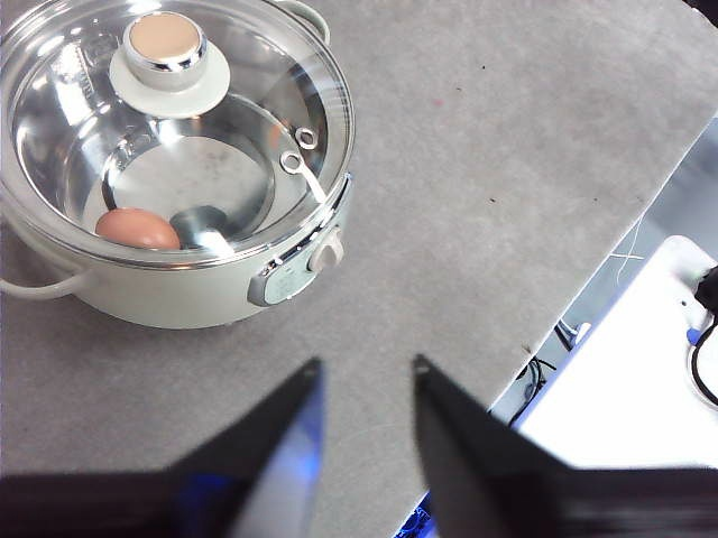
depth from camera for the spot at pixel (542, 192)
0.557 metres.

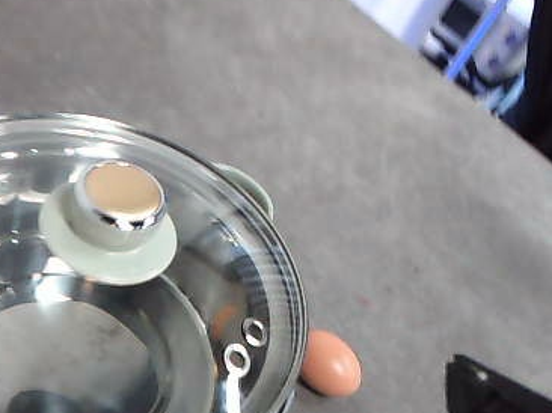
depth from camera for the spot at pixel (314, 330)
0.542 metres.

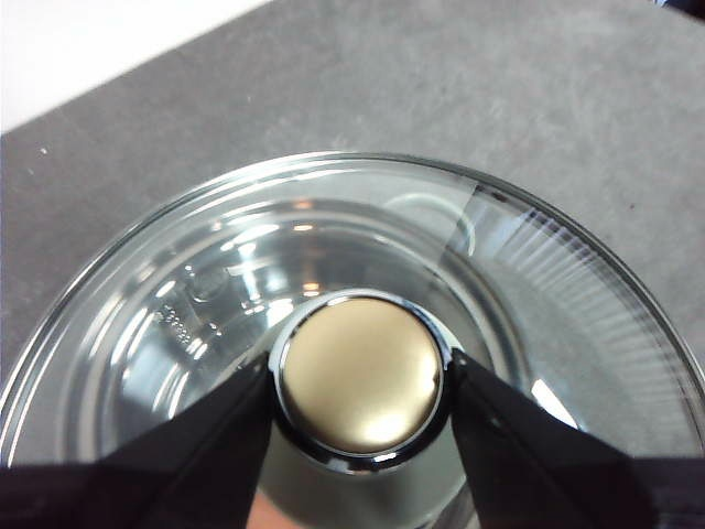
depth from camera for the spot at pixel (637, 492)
0.054 metres.

